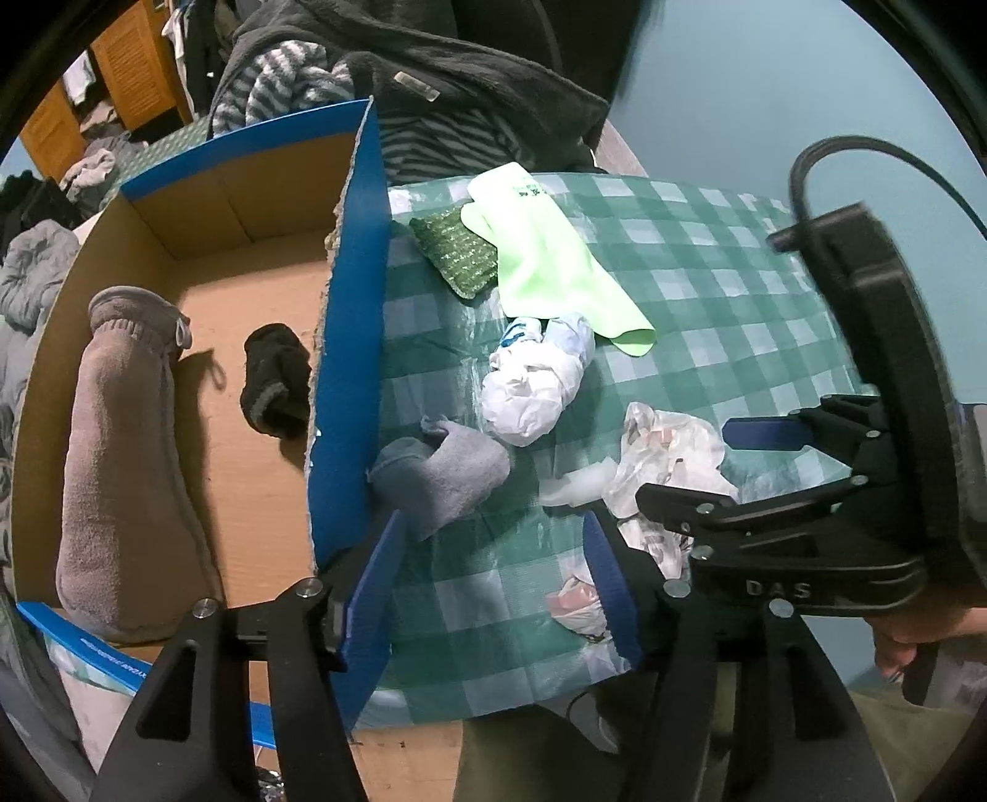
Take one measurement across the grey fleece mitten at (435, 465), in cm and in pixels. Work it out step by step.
Actual span: about 4.4 cm
Edges: (410, 437), (474, 507)
Span in pixels = sqrt((474 - 410)^2 + (507 - 437)^2) = 95 px
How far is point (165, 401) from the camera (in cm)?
17.0
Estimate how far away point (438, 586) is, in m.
0.186
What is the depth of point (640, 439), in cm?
20.4
